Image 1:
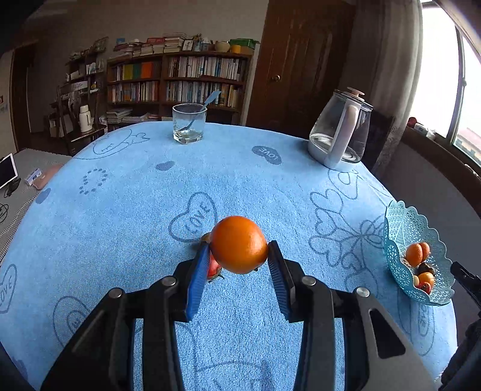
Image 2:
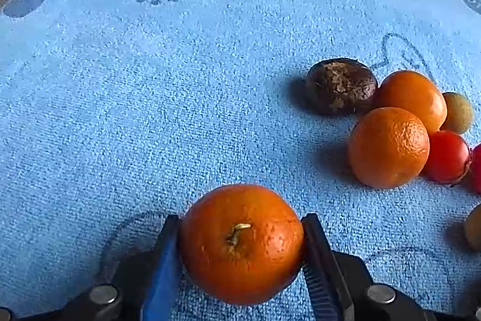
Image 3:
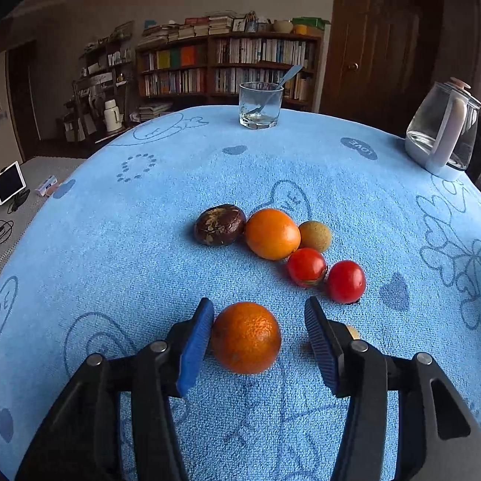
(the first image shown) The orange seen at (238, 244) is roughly 3.5cm across.
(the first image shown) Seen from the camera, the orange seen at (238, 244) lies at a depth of 10.9cm.
